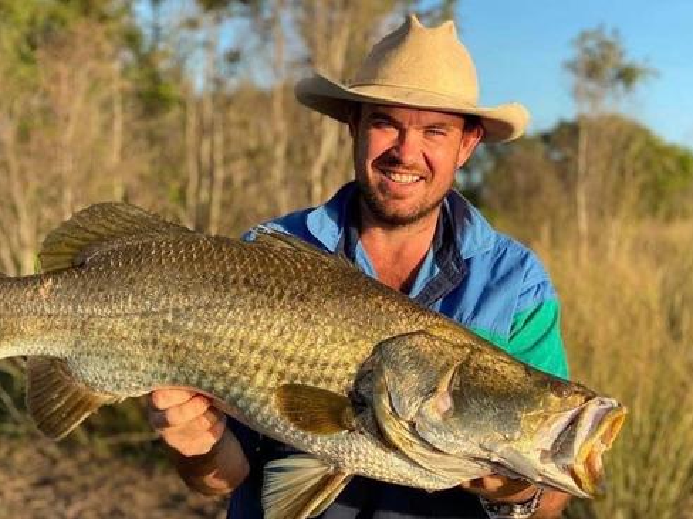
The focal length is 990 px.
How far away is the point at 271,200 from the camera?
1141 centimetres

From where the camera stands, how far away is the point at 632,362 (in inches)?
233

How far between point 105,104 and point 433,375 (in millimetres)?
10346

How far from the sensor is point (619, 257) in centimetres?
858

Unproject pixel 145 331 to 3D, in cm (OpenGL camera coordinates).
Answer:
(-49, -17, -238)

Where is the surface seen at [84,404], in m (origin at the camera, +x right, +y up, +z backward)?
(-0.66, -0.37, -2.47)

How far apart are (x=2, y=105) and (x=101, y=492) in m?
4.32

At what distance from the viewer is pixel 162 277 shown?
7.92 ft

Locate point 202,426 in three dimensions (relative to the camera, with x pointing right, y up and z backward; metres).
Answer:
(-0.38, -0.44, -2.60)

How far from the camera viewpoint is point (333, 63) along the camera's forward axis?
10.7 meters

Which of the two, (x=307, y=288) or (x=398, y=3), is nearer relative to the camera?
(x=307, y=288)

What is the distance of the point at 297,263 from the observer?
94.8 inches

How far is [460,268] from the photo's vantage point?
2.91 m

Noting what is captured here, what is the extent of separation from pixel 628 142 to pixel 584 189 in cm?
317

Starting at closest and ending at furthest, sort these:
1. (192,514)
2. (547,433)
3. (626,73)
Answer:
1. (547,433)
2. (192,514)
3. (626,73)

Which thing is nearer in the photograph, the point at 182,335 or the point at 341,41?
the point at 182,335

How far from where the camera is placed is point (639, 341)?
612cm

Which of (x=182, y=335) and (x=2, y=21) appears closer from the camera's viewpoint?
(x=182, y=335)

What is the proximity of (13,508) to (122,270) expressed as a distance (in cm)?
535

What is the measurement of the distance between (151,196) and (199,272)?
860 cm

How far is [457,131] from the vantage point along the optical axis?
3.13 m

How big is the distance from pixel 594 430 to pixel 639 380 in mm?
3853

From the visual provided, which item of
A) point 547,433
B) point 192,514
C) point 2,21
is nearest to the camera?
point 547,433
